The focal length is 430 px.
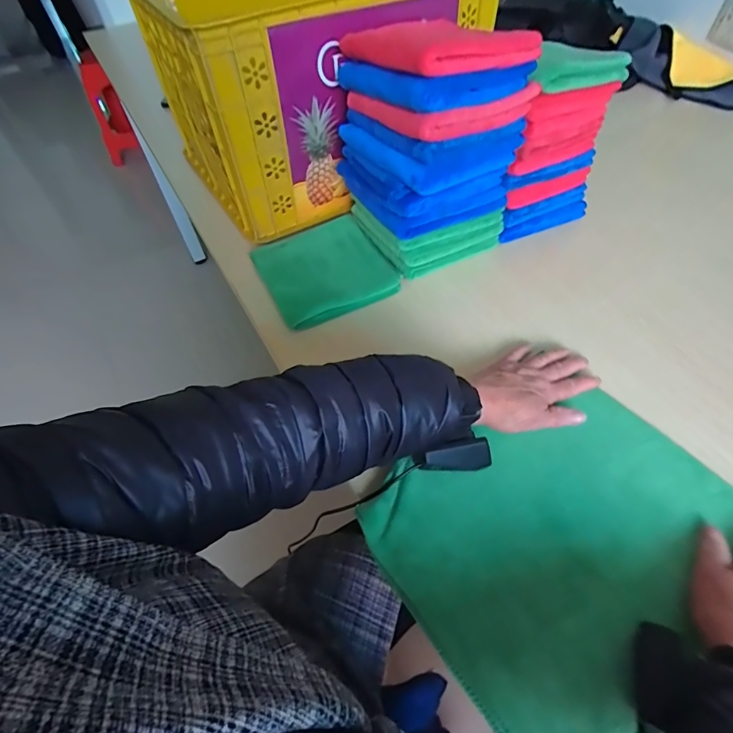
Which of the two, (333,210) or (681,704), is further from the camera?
(333,210)

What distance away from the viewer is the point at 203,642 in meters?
0.189

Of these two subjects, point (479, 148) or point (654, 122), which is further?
point (654, 122)

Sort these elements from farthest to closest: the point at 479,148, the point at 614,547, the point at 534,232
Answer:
the point at 534,232
the point at 479,148
the point at 614,547

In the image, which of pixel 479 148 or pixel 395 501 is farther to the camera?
pixel 479 148

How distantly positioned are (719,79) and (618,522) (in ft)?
4.256

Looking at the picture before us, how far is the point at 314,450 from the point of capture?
0.316 m

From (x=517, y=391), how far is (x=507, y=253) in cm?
30.3

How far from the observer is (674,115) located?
1040 mm

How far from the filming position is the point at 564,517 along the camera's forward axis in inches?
16.13

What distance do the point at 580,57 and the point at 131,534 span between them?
0.712 meters

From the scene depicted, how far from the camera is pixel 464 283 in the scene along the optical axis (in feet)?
2.112

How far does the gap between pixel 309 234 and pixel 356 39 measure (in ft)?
0.853

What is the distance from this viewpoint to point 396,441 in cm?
36.0

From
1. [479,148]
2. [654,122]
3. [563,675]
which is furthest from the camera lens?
[654,122]

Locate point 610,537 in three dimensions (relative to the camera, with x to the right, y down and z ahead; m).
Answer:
(0.225, 0.158, 0.394)

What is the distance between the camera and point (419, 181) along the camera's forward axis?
508 mm

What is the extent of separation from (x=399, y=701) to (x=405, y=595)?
293 millimetres

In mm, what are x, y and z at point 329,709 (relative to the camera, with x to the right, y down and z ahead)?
(-17, 157, 195)

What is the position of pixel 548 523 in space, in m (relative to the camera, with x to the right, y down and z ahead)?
(0.173, 0.150, 0.407)

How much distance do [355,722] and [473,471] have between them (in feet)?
0.853

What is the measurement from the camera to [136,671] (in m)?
0.161

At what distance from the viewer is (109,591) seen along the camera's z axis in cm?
17.4
